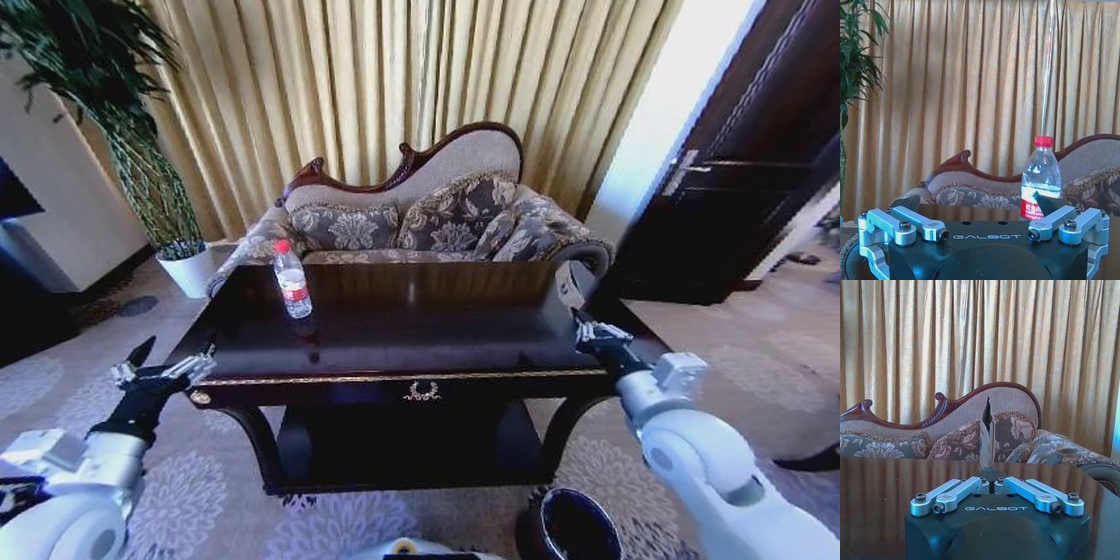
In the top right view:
Operator: Depth to the bottle at (1040,186), please. Answer in feet. Number only.
Robot: 1.4
Operator: Using depth, how far is the bottle at (1040,186) from the surface at (1076,159) in feet? Number only.
Robot: 5.1
Operator: Tell me the distance between the camera and the surface at (884,173). Answer in feet. Number only.
Robot: 7.8
